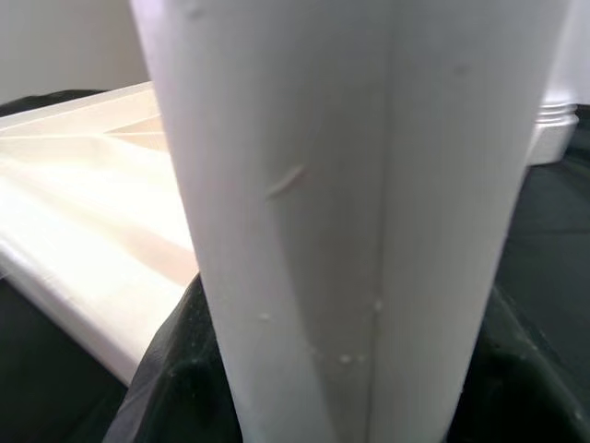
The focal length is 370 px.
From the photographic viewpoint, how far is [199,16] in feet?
0.146

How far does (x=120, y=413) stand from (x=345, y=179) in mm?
47

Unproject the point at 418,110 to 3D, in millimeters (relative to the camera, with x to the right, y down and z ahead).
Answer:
(15, -13, 46)

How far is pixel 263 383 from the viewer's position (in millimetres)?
57

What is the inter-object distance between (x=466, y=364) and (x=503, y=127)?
0.037 meters

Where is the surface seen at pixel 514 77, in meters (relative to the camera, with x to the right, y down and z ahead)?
(0.028, -0.017, 0.047)

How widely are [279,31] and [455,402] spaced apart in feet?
0.203

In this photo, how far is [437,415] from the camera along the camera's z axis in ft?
0.193

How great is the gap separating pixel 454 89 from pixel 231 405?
0.058 metres

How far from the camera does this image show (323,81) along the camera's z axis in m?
0.044

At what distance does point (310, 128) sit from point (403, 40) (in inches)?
0.56

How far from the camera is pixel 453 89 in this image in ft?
0.148

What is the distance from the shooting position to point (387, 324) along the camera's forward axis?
0.057m

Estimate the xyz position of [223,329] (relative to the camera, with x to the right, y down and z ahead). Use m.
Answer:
(-0.011, 0.018, 0.059)

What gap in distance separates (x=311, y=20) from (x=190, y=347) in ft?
0.162

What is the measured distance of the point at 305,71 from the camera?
0.143ft

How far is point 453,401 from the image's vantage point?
0.060 m

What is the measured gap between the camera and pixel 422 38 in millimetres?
42
